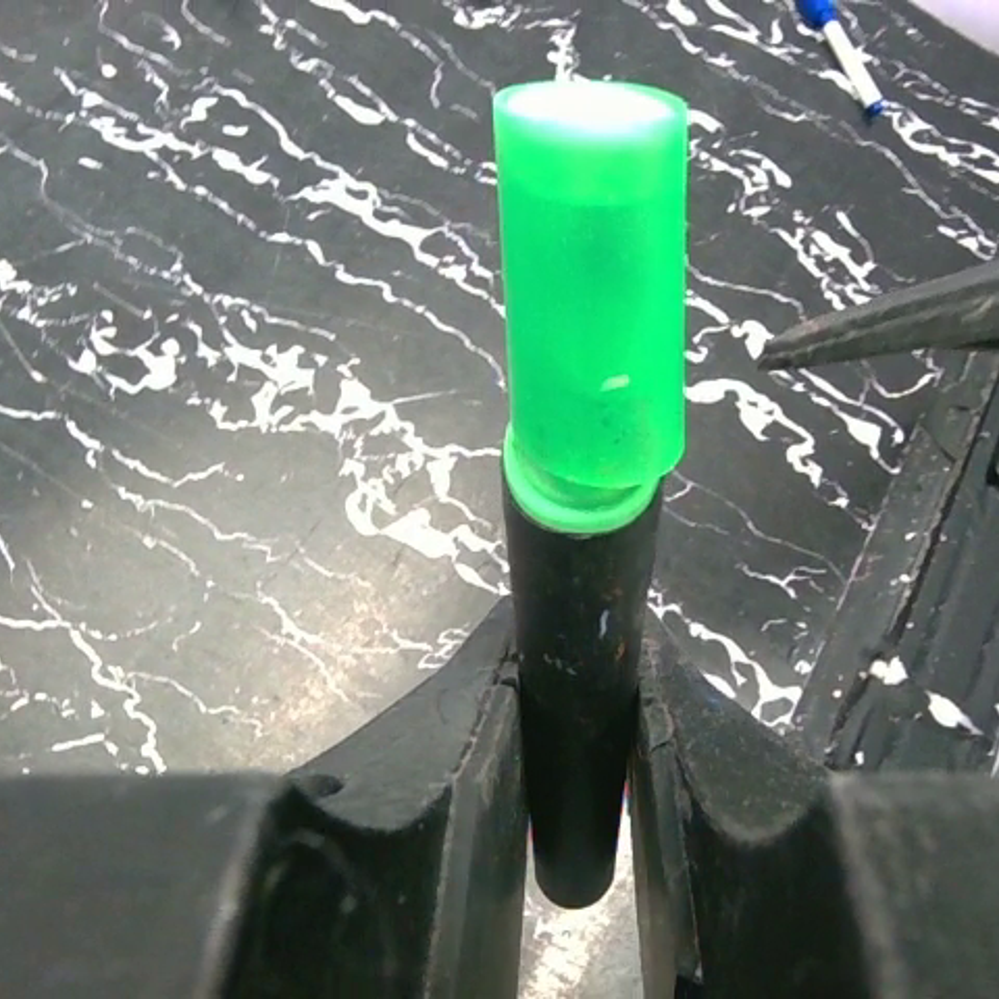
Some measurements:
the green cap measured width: 15 millimetres.
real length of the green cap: 38 millimetres.
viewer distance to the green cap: 66 millimetres.
